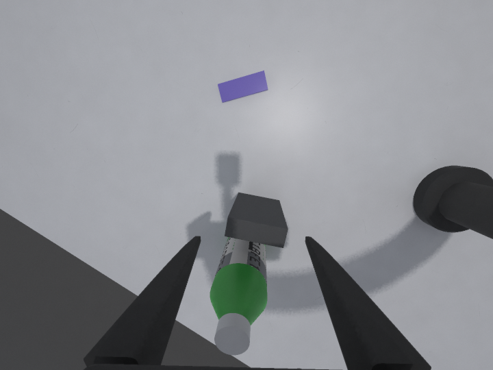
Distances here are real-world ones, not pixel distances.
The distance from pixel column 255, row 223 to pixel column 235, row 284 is 63 mm.
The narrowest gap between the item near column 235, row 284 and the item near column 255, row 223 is 32 mm.
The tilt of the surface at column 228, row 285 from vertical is 30°.
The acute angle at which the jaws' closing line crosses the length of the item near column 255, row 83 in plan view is 13°.
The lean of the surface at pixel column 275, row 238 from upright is 90°.
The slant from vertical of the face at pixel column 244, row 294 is 30°.
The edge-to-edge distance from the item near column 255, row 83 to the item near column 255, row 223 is 128 mm.
